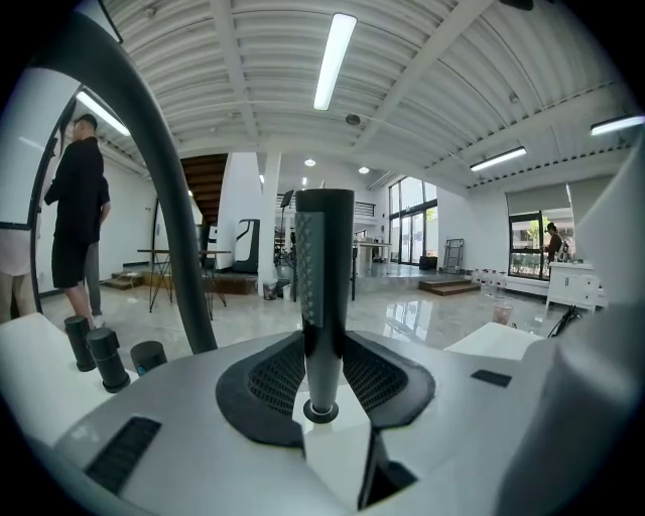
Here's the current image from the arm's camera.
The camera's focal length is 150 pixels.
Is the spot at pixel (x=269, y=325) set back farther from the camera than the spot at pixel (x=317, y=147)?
no

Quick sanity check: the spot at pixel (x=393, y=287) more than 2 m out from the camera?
yes

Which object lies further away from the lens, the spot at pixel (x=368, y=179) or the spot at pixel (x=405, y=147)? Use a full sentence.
Of the spot at pixel (x=368, y=179) and the spot at pixel (x=405, y=147), the camera is farther from the spot at pixel (x=368, y=179).

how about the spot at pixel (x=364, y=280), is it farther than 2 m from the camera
yes

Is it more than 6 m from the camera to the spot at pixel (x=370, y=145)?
no

